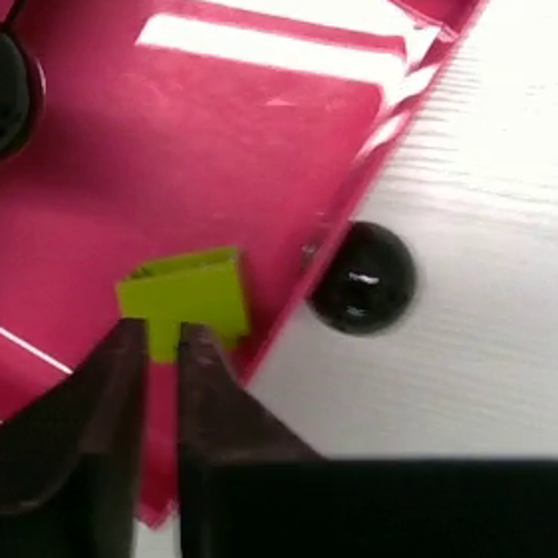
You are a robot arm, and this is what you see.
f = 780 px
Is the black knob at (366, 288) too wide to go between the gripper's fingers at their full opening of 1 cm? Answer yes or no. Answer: yes
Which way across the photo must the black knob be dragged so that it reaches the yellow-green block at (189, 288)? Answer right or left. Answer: left
